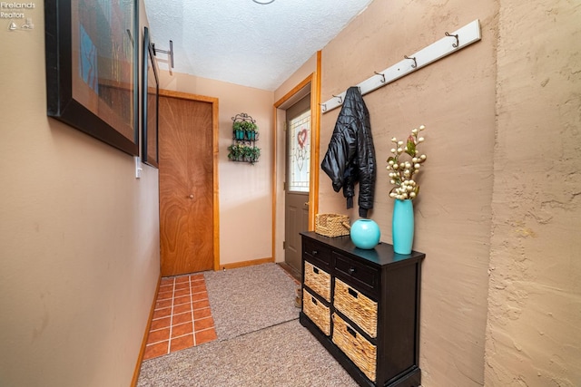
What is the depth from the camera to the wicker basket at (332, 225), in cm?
176.1
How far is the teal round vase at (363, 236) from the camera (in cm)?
141.4
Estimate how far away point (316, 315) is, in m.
1.692
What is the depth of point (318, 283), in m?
1.682
